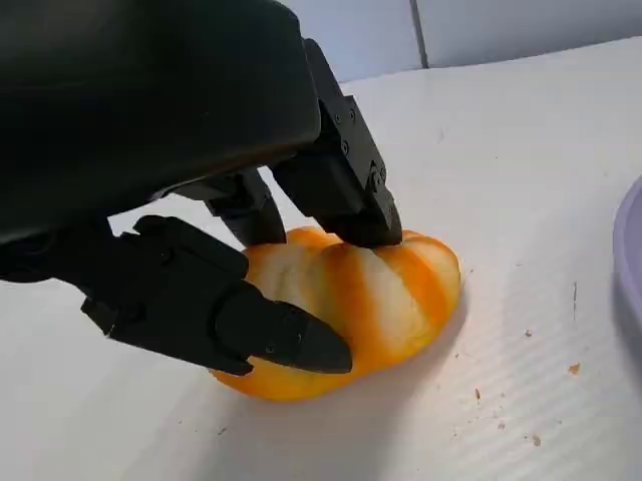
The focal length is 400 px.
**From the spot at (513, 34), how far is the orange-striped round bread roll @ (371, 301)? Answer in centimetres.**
Roughly 34.2 cm

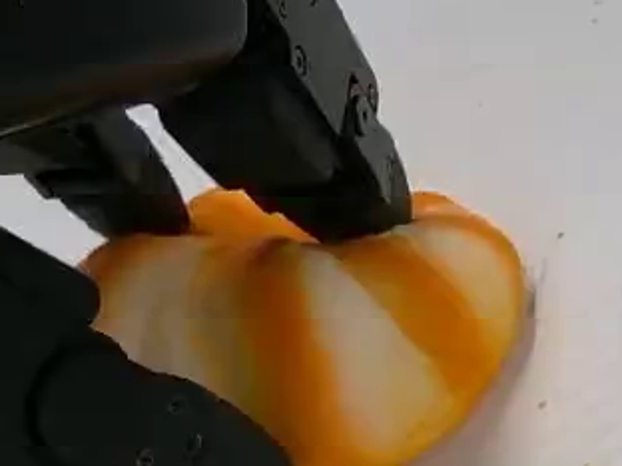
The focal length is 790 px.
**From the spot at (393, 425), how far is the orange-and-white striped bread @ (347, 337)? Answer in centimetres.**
Roughly 1.8 cm

